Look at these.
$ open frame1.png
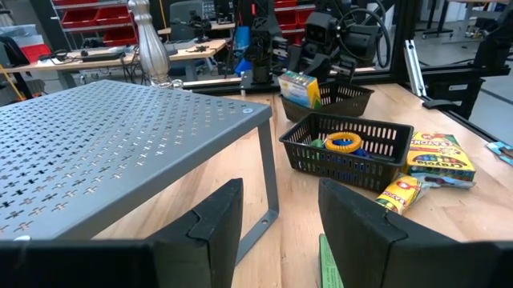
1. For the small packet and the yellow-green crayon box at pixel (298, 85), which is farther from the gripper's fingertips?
the yellow-green crayon box
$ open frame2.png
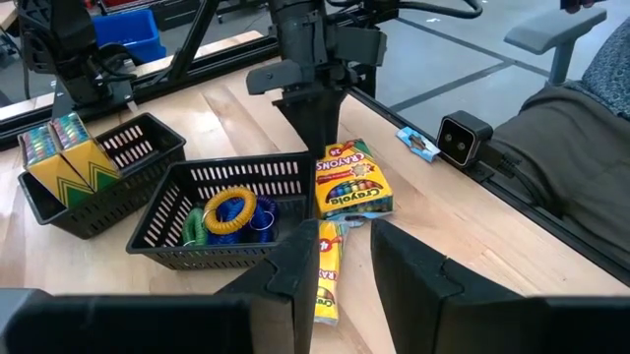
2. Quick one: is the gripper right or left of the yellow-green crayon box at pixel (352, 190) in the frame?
left
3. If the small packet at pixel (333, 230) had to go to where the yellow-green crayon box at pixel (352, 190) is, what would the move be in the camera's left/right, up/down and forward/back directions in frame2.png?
21 millimeters to the right; 35 millimeters up; 27 millimeters forward
